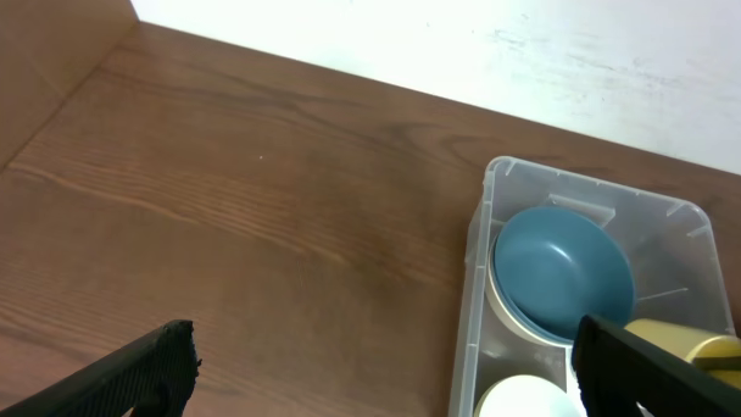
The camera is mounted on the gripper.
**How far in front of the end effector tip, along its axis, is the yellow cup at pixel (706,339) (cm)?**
16.8

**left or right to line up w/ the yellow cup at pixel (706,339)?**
right

